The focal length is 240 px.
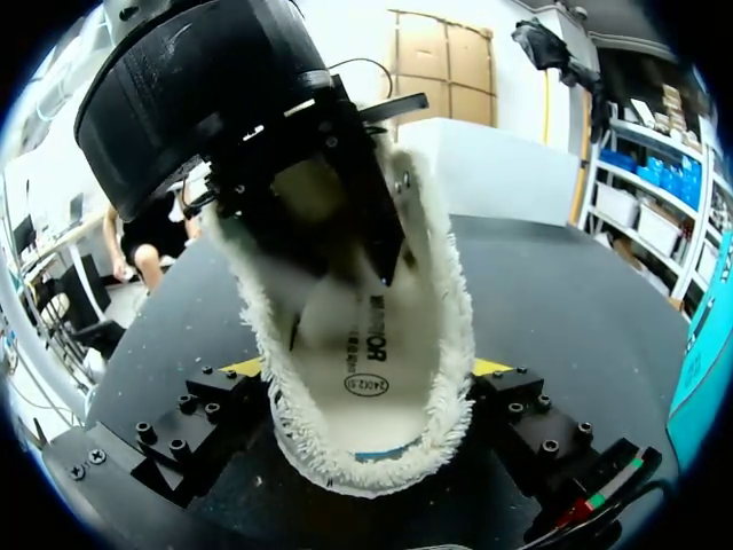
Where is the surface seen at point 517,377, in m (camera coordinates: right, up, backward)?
(0.054, -0.038, -0.069)

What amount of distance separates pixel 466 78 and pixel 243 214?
1.73m

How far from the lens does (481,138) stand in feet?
0.92

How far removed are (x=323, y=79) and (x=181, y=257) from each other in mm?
265

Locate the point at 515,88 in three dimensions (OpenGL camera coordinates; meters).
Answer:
(0.983, 1.208, -1.021)

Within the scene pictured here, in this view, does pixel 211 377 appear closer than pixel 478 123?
Yes

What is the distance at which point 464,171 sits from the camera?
1.023ft

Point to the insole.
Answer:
(378, 343)

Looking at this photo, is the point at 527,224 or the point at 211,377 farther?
the point at 527,224

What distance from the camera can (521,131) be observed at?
112.5 cm

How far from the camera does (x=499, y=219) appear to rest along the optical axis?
343 mm

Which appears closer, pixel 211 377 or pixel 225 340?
pixel 211 377

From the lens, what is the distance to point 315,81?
70mm

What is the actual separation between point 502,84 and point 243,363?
195.7 centimetres

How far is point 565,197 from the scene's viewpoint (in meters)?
0.32

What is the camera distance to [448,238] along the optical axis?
88mm

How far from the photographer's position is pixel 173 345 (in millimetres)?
120

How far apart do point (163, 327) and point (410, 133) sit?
519 millimetres
